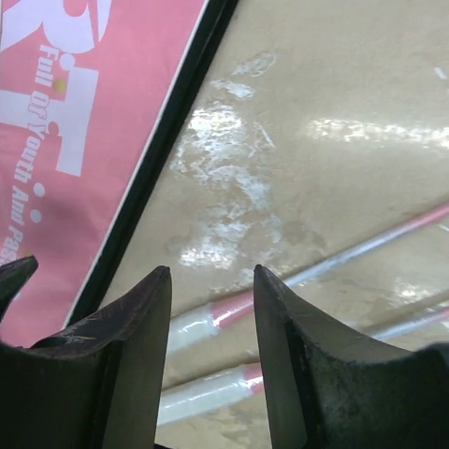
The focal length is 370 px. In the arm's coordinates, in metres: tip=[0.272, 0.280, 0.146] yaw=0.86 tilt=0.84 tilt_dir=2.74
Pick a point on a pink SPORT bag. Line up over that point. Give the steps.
Pink SPORT bag: pixel (97, 79)
Where the gripper would land: (270, 239)
Gap right in the image ≈ -0.126 m
Gap up in the image ≈ 0.120 m
Image right, in the arm's axes = (cos(yaw), sin(yaw)) = (cos(0.86), sin(0.86)) = (0.652, 0.758)
Image up, in the arm's axes = (-sin(yaw), cos(yaw)) = (-0.758, 0.652)
Move = gap right × image right + gap up × image up = -0.126 × (0.652, 0.758) + 0.120 × (-0.758, 0.652) = (-0.173, -0.017) m
Target = tip + move = (0.272, 0.280) + (-0.173, -0.017) = (0.099, 0.263) m
Distance to move = √((-0.173)² + (-0.017)²) = 0.174 m
Already lined up (within 0.02 m)? 0.174 ≥ 0.02, so no
